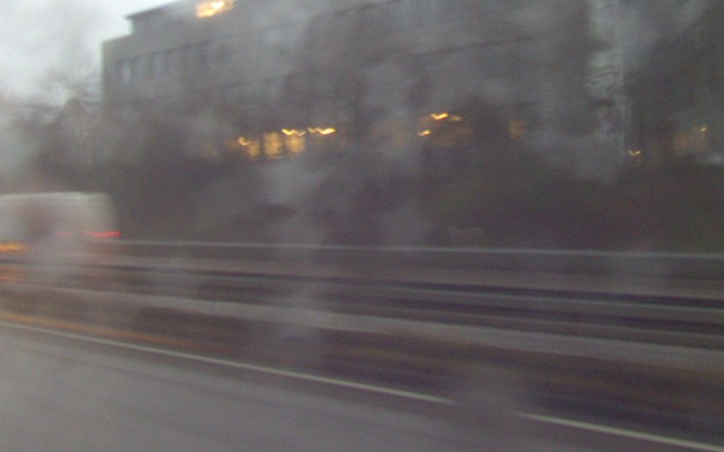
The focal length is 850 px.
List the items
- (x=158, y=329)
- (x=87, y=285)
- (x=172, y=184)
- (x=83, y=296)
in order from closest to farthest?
(x=158, y=329) → (x=87, y=285) → (x=83, y=296) → (x=172, y=184)

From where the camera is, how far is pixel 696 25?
25.2 meters

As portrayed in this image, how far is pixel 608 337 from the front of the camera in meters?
7.24

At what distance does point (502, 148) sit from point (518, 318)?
2609cm

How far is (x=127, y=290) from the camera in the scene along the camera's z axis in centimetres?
1229

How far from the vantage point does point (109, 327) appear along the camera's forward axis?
12.0m

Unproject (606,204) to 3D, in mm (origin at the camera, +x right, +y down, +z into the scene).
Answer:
(8711, -752, 30453)

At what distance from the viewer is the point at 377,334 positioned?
10354mm

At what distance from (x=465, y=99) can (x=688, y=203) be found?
41.9ft

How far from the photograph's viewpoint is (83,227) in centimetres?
2621

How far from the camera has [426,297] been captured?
8.62m

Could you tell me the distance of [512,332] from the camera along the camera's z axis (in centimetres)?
799

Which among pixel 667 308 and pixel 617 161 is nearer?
pixel 667 308

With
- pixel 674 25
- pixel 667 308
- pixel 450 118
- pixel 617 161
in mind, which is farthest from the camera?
pixel 450 118

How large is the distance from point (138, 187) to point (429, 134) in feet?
62.1

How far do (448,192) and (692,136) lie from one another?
897 cm

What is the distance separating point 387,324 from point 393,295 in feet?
3.22

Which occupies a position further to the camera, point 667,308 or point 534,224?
point 534,224

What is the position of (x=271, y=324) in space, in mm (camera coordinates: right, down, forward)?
(-1262, 1338, 11782)

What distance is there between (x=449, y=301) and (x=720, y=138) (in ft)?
73.8

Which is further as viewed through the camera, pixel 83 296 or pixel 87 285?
pixel 83 296

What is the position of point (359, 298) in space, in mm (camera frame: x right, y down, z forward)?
(-34, 767, 9209)

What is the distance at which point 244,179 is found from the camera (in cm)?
4068
